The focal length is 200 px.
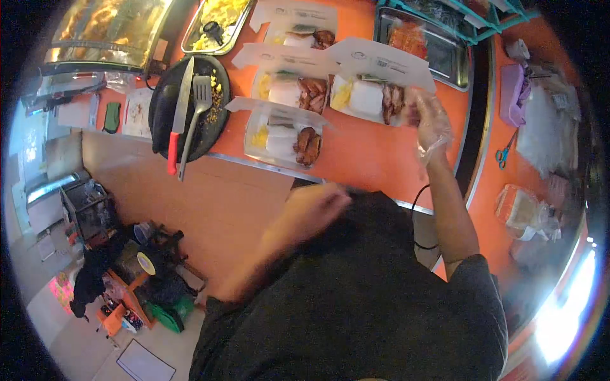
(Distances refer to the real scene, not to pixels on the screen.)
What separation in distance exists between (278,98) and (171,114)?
33.5 cm

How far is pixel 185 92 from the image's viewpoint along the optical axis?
433 mm

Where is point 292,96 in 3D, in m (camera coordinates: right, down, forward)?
(-0.027, -0.245, 0.440)

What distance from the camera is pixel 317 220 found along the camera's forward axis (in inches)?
11.77

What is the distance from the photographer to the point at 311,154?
0.460 metres

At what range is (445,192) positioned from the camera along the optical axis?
280 mm

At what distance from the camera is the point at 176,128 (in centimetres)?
46.6

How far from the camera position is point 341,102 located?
1.472 ft

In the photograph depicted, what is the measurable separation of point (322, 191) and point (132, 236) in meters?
2.781

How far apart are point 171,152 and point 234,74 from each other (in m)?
0.299

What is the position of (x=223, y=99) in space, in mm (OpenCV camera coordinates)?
(-217, -260, 455)

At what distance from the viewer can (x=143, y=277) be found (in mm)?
1475

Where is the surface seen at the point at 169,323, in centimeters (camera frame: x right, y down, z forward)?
(-171.4, 164.8, 164.5)

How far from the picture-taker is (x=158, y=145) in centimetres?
47.3

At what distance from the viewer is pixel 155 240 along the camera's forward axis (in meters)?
1.692

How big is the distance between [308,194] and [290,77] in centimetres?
32.4

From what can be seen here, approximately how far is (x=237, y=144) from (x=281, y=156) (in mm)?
134
